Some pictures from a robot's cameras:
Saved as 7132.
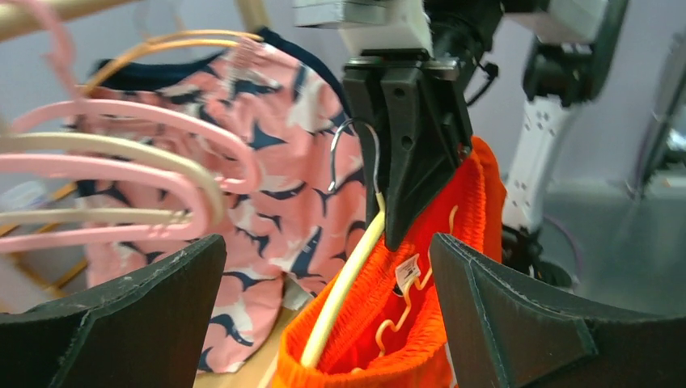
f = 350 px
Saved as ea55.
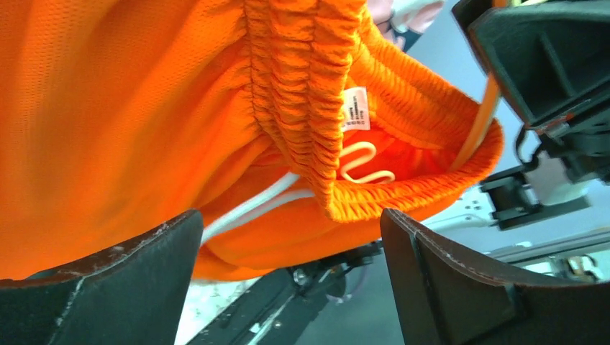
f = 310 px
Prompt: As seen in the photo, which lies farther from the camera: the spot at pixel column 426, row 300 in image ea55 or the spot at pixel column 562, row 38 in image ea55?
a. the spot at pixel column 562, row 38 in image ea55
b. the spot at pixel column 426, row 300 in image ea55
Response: a

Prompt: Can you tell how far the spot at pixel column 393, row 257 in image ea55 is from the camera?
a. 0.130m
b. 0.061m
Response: a

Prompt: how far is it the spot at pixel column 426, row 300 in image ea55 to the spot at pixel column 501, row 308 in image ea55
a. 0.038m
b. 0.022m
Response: a

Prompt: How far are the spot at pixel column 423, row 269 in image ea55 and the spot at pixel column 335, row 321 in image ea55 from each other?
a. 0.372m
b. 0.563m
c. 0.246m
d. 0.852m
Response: b

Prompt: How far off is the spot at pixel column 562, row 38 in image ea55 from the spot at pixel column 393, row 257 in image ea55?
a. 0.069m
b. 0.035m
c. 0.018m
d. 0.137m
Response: d

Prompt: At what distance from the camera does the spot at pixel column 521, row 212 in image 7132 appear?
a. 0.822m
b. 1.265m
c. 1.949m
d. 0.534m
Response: d

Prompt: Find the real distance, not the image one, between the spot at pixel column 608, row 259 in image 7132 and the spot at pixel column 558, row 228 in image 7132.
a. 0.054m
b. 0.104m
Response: b

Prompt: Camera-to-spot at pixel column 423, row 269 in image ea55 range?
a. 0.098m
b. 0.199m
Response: a

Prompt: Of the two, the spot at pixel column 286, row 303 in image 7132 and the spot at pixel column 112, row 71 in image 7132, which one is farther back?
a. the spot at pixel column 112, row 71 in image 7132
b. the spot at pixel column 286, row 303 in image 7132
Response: b

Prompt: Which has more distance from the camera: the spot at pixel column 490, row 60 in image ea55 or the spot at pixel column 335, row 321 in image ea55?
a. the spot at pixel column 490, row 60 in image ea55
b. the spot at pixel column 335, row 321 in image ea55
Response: b

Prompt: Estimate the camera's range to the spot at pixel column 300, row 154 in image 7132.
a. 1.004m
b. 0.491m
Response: b

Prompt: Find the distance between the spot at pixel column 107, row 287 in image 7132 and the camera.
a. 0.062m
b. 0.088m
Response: b

